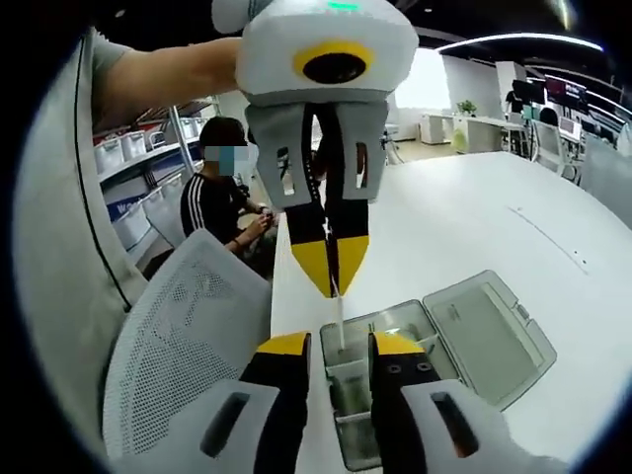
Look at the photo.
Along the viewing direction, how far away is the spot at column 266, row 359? about 3.1 in
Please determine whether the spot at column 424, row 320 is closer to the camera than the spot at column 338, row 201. no
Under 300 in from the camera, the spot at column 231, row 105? yes
